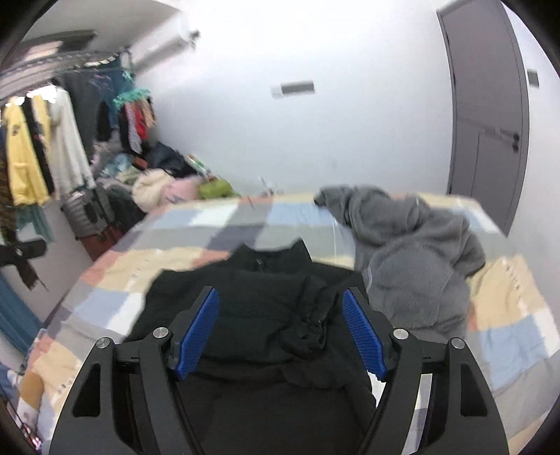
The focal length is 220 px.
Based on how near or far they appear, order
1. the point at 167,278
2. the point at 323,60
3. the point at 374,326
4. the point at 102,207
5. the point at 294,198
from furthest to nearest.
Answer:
the point at 102,207 → the point at 323,60 → the point at 294,198 → the point at 167,278 → the point at 374,326

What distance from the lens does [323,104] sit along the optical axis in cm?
140.5

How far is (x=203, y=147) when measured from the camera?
5.799 ft

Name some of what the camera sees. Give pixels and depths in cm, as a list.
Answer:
- gathered cuff (317, 333): 28.1 cm

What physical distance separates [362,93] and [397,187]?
845 mm

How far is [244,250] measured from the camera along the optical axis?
58.0 cm

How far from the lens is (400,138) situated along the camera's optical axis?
1.396 metres

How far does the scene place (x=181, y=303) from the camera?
374mm

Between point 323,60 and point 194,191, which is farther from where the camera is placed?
point 194,191

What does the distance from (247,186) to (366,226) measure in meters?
1.499

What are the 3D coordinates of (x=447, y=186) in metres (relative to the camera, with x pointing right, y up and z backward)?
(1.538, 0.428, -1.473)

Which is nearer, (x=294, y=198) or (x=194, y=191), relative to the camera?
(x=294, y=198)

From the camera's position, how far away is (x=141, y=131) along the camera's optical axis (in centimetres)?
133.2

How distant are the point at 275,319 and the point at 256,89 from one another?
66.63 inches

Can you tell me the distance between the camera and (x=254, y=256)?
55.6 centimetres

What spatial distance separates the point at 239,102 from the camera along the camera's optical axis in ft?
4.915

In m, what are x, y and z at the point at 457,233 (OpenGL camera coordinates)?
(0.442, -0.001, -0.395)

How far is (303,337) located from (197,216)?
2.601 ft
